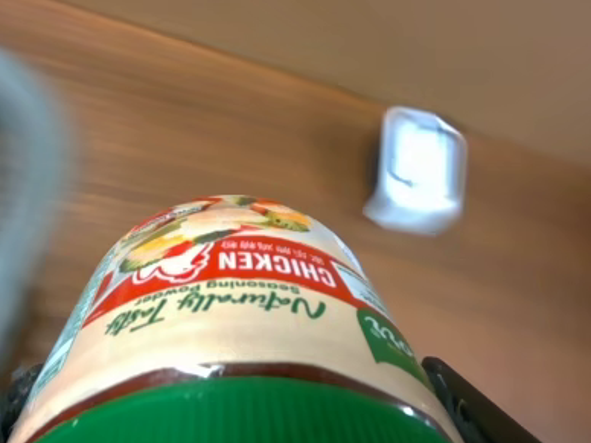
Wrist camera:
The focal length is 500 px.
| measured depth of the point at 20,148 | 51 cm. |
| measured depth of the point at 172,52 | 63 cm. |
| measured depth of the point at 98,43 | 60 cm. |
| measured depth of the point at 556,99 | 69 cm. |
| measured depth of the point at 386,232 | 64 cm. |
